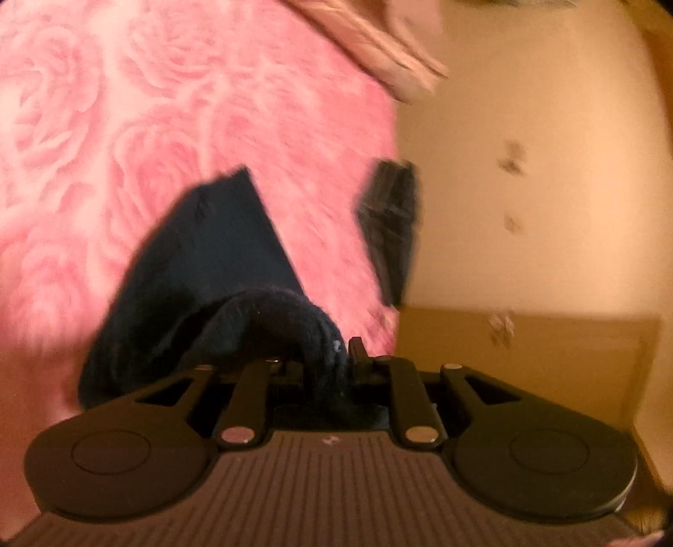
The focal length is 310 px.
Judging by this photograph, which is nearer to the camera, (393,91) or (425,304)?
(393,91)

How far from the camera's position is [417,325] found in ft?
5.20

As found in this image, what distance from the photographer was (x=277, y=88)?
337 millimetres

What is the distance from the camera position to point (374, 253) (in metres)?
0.65

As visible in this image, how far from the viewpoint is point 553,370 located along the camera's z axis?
1288mm

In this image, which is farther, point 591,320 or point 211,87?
point 591,320

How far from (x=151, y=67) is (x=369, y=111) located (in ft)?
1.77

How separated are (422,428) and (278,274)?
0.867 ft

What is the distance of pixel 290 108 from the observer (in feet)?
1.20

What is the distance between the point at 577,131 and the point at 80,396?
194.4 cm

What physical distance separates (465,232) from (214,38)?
151.6 centimetres

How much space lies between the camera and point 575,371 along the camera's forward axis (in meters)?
1.23

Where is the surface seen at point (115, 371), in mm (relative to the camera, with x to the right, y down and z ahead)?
(-138, 67, 160)

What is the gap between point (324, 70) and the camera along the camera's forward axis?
0.44 meters

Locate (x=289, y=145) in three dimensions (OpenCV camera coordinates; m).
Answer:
(-0.051, -0.155, 0.374)

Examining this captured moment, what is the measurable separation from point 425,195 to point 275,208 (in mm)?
1369

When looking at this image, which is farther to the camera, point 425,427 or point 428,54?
point 428,54

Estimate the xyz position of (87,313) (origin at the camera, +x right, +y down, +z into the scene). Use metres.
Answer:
(-0.157, 0.030, 0.157)

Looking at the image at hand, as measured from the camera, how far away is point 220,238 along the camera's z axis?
0.24 m

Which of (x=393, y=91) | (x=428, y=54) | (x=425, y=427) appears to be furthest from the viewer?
(x=393, y=91)

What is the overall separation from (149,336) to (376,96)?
2.330ft

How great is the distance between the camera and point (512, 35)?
115.3 centimetres

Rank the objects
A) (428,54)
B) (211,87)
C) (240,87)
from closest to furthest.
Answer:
(211,87)
(240,87)
(428,54)
